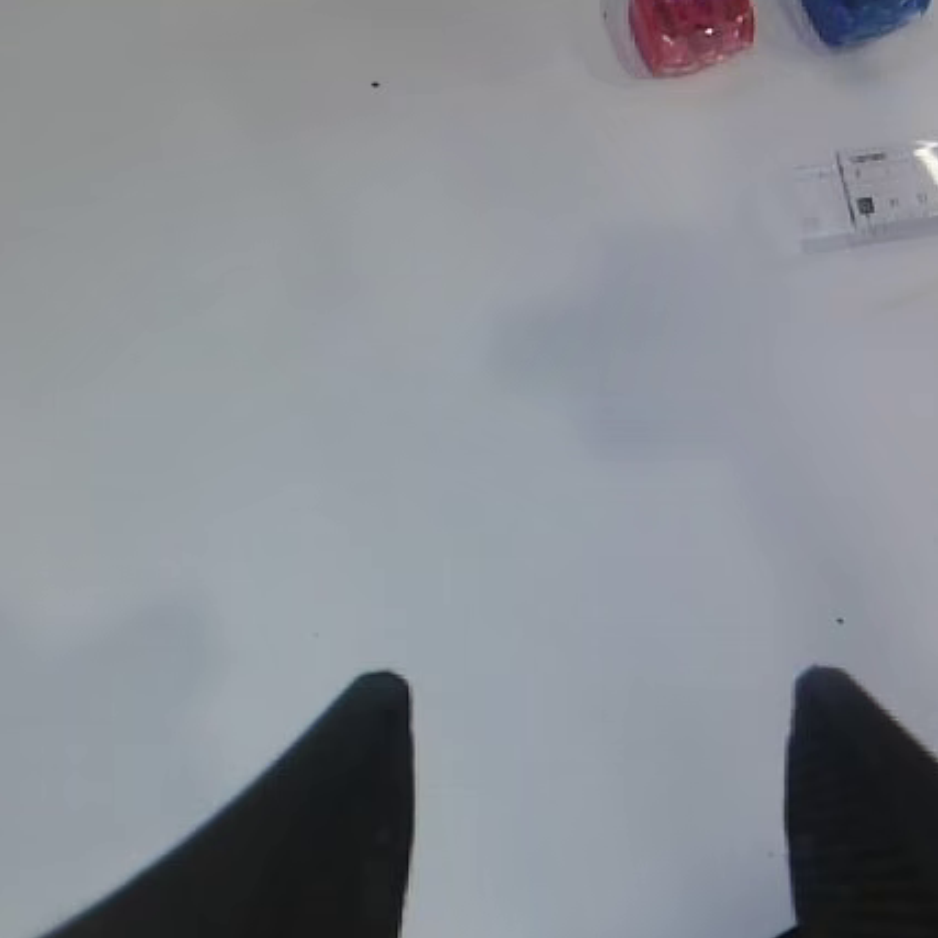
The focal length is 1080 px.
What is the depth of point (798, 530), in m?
0.334
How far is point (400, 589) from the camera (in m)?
0.321
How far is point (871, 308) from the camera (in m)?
0.351
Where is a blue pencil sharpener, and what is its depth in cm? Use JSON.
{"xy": [853, 5], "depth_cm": 35.7}
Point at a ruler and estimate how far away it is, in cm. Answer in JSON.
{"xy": [925, 185], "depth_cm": 34.9}
